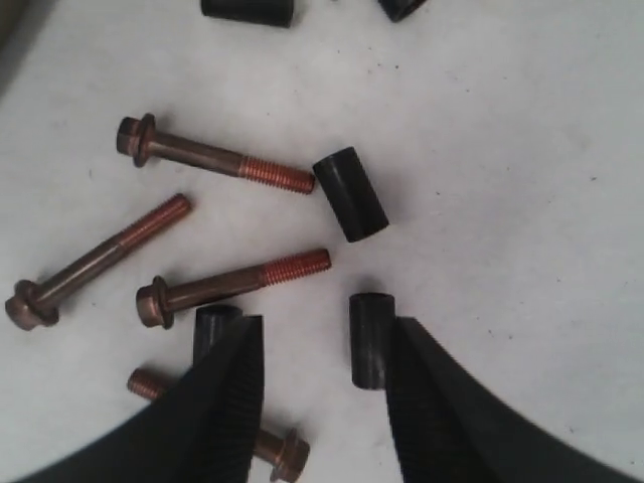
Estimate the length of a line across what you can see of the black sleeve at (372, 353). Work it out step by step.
True span ≈ 3.4 cm
Edge pixels: (372, 293), (372, 389)
Span in the image = 389 − 293 = 96 px
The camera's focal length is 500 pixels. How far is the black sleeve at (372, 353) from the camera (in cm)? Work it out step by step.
Distance from the camera = focal length × true span / span in the image = 500 × 3.4 / 96 = 17.7 cm
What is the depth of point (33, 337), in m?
0.193
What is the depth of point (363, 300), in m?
0.181
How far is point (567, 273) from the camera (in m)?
0.201
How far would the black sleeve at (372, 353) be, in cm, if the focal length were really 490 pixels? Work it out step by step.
Distance from the camera = focal length × true span / span in the image = 490 × 3.4 / 96 = 17.4 cm
